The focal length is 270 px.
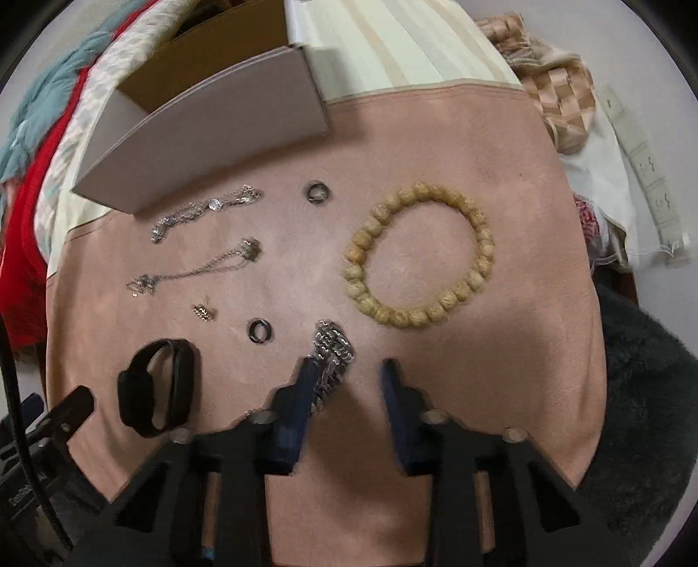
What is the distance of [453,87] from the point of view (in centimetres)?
13.8

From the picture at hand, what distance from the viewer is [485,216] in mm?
128

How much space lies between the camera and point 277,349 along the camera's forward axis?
138mm

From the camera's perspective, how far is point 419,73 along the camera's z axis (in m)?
0.143

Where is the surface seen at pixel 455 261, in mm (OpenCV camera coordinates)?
(55, -18, 130)

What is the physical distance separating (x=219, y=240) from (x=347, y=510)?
0.183 meters

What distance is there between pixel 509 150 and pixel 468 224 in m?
0.067

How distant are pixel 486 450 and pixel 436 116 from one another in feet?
0.589

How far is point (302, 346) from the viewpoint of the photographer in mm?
136

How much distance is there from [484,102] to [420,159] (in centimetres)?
8.0

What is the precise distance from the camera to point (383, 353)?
130 millimetres

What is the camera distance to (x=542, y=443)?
10.9 centimetres

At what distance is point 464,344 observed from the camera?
0.409ft

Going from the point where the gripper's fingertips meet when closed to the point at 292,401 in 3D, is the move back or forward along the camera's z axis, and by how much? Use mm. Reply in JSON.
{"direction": "back", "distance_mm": 42}

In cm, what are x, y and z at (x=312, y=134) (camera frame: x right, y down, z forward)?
(-2.2, -10.1, 14.7)

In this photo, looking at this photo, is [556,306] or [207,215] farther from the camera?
[207,215]

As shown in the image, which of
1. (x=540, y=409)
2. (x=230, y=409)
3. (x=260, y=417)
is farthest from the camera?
(x=230, y=409)

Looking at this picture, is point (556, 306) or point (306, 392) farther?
point (556, 306)

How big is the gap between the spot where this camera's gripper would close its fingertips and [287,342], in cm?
3.6

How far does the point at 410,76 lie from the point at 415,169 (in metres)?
0.090

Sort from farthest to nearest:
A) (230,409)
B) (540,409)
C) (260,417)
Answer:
1. (230,409)
2. (540,409)
3. (260,417)

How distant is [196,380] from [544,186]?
251mm

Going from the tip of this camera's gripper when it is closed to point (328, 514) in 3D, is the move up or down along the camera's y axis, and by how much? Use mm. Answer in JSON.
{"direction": "down", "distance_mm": 97}

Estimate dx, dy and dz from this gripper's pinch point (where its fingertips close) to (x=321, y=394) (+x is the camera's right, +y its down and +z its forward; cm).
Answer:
(-1.4, 1.4, 0.3)

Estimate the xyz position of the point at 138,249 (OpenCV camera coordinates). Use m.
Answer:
(-0.164, -0.037, 0.163)

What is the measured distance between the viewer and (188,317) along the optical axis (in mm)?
149

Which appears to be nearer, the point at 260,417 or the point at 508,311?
the point at 260,417
